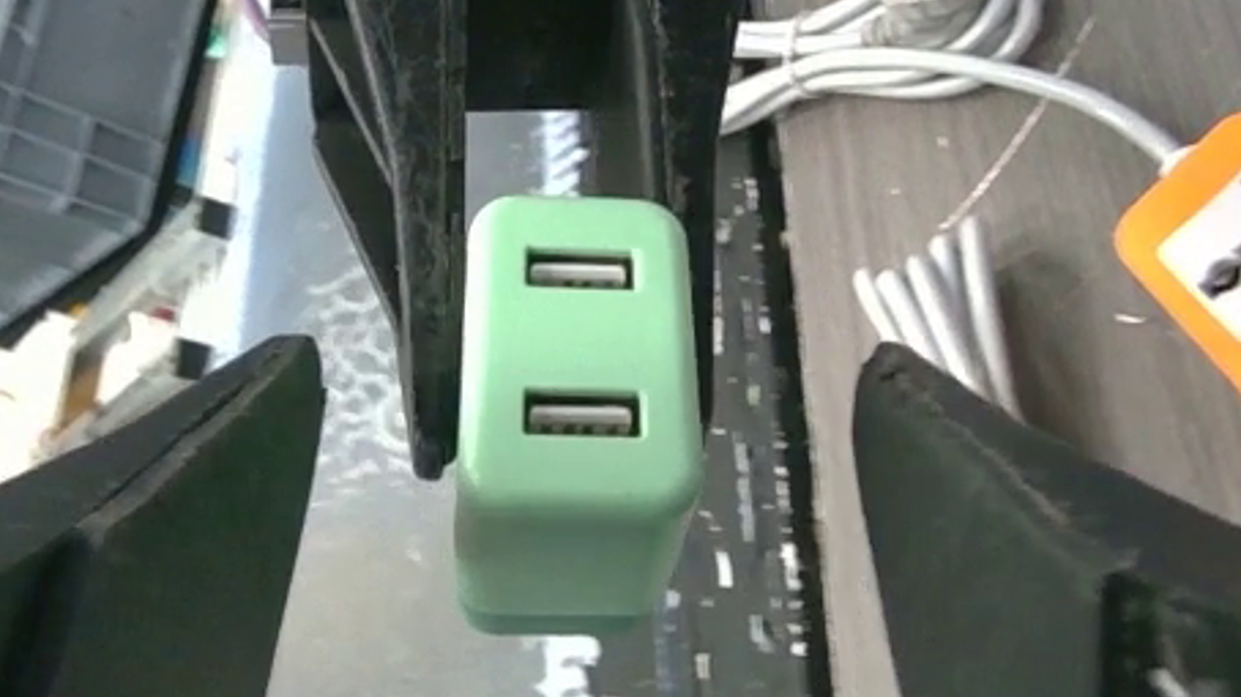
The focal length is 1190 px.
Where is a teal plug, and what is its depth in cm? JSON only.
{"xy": [580, 435], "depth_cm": 12.4}
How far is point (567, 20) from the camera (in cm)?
20.4
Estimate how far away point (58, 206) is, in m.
1.07
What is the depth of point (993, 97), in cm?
38.4
